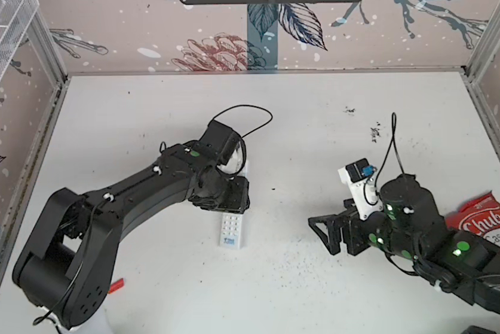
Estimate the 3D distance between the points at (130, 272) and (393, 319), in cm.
52.4
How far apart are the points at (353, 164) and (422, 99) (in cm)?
59.3
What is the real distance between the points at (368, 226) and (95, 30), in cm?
88.7
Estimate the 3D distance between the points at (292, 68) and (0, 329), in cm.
93.4
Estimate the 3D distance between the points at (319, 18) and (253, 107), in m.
0.494
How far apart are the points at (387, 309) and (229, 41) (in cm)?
76.7
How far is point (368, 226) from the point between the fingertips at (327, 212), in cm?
11.7
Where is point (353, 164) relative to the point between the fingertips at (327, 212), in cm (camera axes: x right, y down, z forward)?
2.4, -10.0, -9.9
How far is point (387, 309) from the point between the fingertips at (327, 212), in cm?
22.9
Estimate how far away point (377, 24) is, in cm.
118.5
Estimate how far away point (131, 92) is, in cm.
122.9
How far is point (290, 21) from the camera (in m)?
1.176
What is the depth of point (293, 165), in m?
1.065
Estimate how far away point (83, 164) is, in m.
1.070
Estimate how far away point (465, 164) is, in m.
1.046
